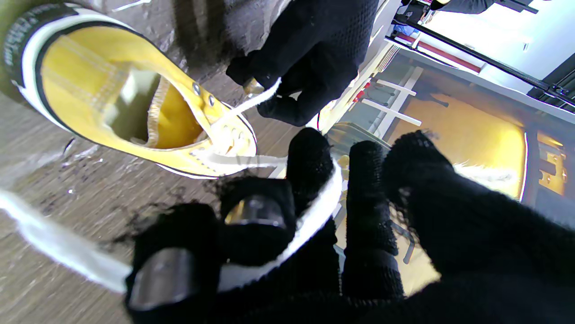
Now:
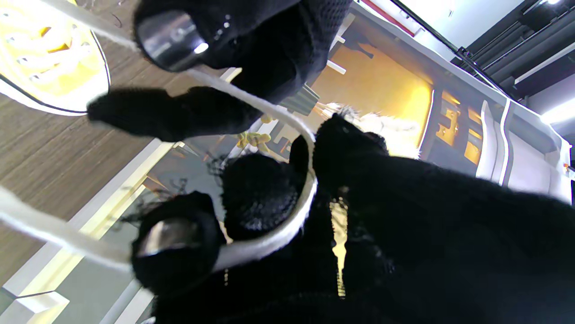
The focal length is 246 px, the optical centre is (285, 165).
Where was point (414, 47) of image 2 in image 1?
[494, 91]
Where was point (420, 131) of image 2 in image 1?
[518, 179]
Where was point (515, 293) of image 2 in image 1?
on the gripper
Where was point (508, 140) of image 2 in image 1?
out of view
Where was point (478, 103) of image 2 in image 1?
out of view
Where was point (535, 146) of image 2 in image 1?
out of view
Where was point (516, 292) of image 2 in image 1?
on the gripper
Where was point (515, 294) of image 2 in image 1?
on the gripper
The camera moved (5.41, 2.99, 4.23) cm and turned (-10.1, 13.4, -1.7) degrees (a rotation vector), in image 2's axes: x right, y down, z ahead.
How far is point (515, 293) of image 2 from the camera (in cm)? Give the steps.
In image 1: it moves with the camera, so can't triangulate
Depth by eye ≈ 4.7 cm
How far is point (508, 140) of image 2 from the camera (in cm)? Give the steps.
In image 1: out of view, so can't triangulate
Depth by eye ≈ 78.4 cm
